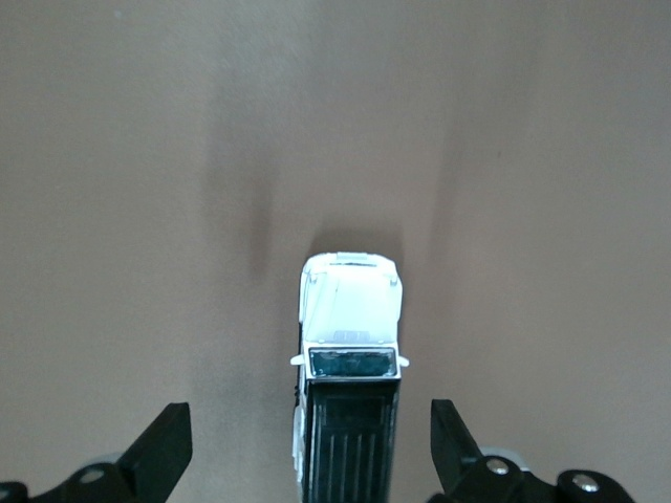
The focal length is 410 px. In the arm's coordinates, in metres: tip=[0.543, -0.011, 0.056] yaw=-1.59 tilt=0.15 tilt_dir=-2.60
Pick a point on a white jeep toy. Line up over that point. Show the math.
White jeep toy: pixel (350, 355)
Spot straight below the gripper: (312, 385)
Error right in the image: about 0.019 m
Error up in the image: about 0.008 m
Image right, in the arm's axes = (cos(yaw), sin(yaw)) = (cos(-1.59), sin(-1.59)) = (-0.019, -1.000)
Image up, in the arm's axes = (-sin(yaw), cos(yaw)) = (1.000, -0.019)
Move = error right * image right + error up * image up = 0.019 * (-0.019, -1.000) + 0.008 * (1.000, -0.019) = (0.008, -0.019) m
New position = tip + move = (0.543, -0.011) + (0.008, -0.019) = (0.551, -0.030) m
Length of the move = sqrt(0.008^2 + (-0.019)^2) = 0.021 m
Lined up before moving (within 0.02 m)? 0.021 >= 0.02, so no
